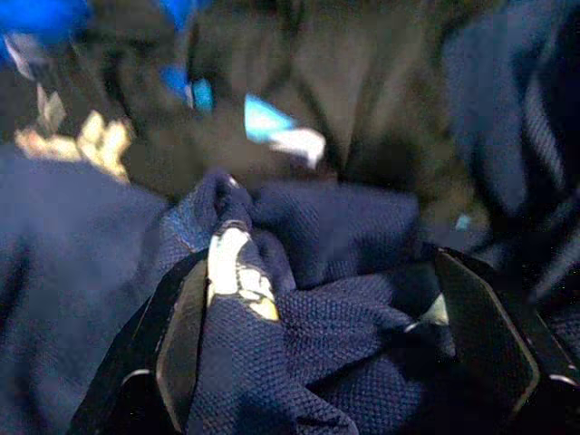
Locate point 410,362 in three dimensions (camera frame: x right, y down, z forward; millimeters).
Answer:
(33, 41, 101)

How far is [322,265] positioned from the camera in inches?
4.64

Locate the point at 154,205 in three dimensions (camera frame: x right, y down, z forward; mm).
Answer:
(-49, -3, 133)

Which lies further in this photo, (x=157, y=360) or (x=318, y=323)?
(x=318, y=323)

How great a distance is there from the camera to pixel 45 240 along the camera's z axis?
112 mm

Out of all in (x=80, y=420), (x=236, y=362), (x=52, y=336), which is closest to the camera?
(x=80, y=420)

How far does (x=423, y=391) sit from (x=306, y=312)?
0.035 metres

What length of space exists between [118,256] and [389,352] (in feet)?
0.285

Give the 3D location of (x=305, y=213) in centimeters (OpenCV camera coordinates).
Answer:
(0.5, 0.0, 12.0)

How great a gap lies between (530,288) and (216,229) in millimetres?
95

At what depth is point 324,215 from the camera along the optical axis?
12.1 centimetres

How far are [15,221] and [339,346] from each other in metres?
0.102

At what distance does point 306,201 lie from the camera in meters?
0.121

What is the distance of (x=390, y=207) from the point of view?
0.419ft

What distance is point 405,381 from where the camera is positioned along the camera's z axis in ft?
0.315

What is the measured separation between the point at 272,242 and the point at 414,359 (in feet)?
0.173

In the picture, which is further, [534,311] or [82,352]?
[82,352]

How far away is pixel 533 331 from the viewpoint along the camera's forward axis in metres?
0.073

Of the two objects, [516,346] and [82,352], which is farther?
[82,352]

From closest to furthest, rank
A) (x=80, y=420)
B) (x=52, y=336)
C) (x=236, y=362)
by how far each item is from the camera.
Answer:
(x=80, y=420) → (x=236, y=362) → (x=52, y=336)

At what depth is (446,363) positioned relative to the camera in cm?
9.9

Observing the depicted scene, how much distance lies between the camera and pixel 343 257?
0.120m
